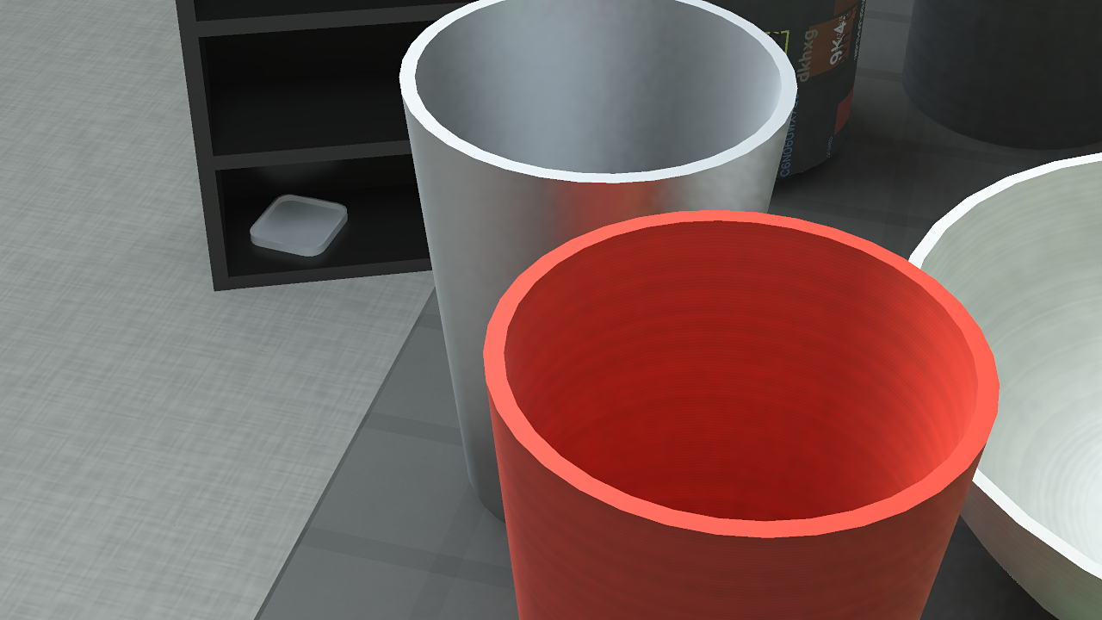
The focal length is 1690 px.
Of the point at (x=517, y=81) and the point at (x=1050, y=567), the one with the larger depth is the point at (x=517, y=81).
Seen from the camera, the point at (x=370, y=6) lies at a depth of 1713 millimeters.
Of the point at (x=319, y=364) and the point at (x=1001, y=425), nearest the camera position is the point at (x=1001, y=425).
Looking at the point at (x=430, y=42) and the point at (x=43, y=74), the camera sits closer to the point at (x=430, y=42).
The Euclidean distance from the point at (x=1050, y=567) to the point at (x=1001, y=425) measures 85 millimeters.
